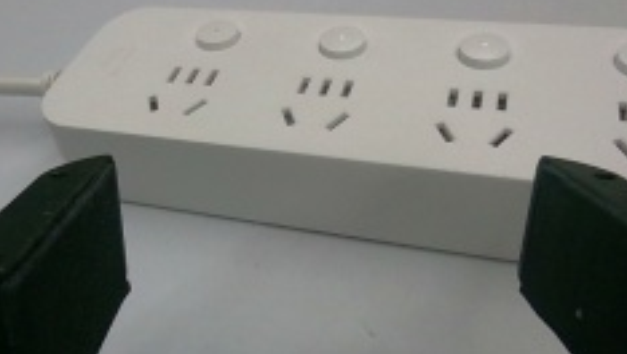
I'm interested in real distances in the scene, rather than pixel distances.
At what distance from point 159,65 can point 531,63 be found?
0.12 meters

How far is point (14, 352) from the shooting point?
7.0cm

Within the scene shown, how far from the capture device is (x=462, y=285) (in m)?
0.15

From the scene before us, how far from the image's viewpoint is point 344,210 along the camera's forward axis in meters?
0.16

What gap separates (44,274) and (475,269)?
0.12 meters

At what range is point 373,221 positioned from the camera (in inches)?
6.45

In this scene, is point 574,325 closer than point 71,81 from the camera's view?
Yes

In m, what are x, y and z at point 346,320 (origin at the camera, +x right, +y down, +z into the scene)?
(0.009, 0.037, 0.149)

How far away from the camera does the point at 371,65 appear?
0.18 meters

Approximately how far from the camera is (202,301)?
0.16 metres

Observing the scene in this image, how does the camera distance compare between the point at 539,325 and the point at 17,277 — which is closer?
the point at 17,277

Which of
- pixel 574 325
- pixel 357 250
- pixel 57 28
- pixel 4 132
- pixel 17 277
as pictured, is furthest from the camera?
pixel 57 28

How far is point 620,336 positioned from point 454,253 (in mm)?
81

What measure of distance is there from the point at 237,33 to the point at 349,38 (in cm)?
3.9

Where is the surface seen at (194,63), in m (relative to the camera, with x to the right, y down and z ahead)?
(-0.039, -0.037, 0.191)

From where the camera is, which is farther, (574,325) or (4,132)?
(4,132)

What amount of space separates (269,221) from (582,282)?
101mm

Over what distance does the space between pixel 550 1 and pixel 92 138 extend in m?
0.19

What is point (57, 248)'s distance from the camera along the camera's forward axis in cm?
8.0

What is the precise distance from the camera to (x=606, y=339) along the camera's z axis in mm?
85

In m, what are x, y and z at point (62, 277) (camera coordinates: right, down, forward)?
(-0.036, 0.015, 0.081)

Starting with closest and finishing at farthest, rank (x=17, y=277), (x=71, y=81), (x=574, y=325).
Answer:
(x=17, y=277) → (x=574, y=325) → (x=71, y=81)

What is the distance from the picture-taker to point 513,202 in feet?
0.48
